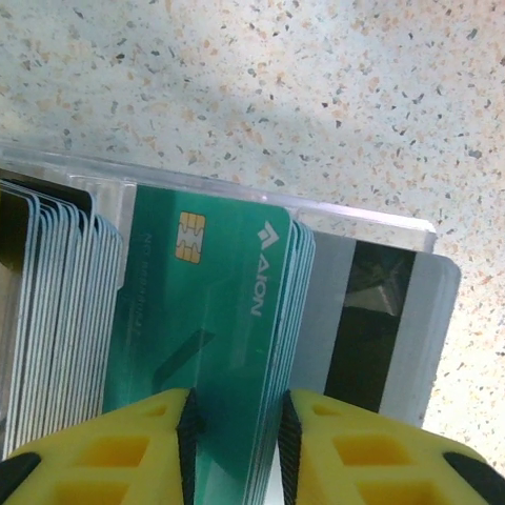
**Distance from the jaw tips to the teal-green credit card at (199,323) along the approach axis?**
0.007 meters

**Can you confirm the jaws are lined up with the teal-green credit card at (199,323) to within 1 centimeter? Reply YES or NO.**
NO

